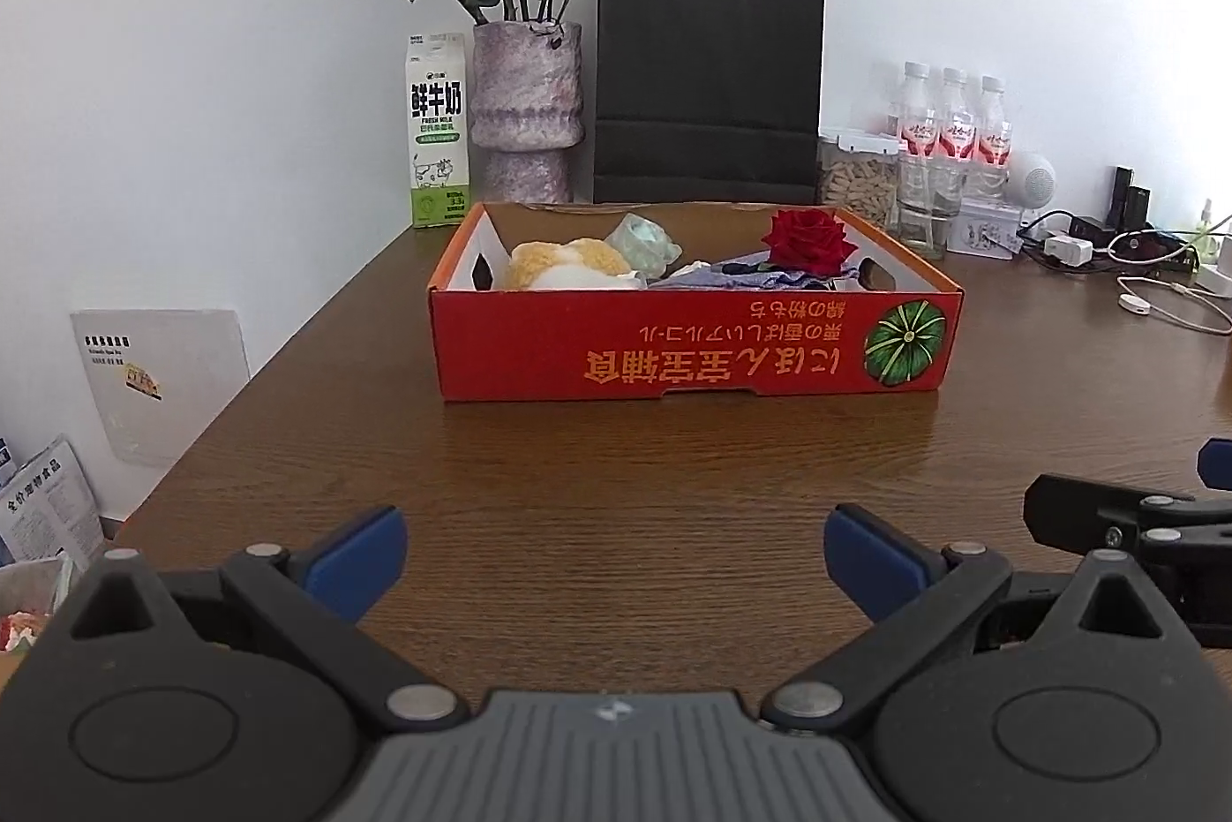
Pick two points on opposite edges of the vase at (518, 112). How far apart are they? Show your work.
Physical size ~ 12.7 cm
Edges: (470, 112), (582, 112)
Size in pixels = 582 - 470 = 112 px
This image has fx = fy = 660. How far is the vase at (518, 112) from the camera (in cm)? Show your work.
Depth = focal length * physical size / size in pixels = 660 * 12.7 / 112 = 74.8 cm
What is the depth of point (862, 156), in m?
0.714
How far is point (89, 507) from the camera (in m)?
1.087
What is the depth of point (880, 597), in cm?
10.8
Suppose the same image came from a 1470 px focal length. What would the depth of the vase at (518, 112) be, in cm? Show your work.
Depth = focal length * physical size / size in pixels = 1470 * 12.7 / 112 = 166.7 cm
